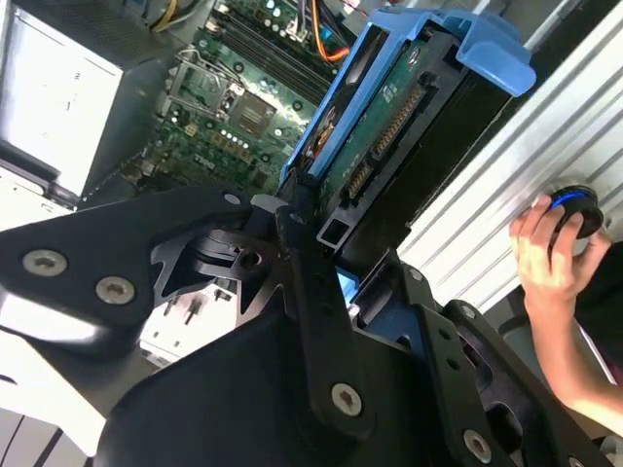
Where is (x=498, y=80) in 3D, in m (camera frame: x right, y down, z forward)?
(0.048, -0.039, 0.098)

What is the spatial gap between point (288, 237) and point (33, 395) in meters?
0.064

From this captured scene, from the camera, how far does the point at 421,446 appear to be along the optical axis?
0.227 feet

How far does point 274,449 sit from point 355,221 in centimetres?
7.9

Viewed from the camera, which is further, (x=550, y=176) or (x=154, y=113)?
(x=550, y=176)

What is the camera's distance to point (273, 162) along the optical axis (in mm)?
472

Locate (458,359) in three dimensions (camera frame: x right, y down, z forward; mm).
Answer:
(33, 29, 86)

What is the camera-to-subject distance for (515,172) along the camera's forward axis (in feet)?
1.571

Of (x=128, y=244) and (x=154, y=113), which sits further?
(x=154, y=113)

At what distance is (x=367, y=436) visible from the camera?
60 millimetres

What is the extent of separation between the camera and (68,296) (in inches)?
2.45

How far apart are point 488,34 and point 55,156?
35.3cm

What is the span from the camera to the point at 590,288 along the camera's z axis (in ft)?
2.449

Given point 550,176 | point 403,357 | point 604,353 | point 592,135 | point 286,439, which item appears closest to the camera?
point 286,439

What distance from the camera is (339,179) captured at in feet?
0.434

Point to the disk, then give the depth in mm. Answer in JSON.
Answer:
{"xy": [389, 118], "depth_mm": 113}

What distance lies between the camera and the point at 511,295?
2.118 ft

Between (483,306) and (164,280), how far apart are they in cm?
59.6
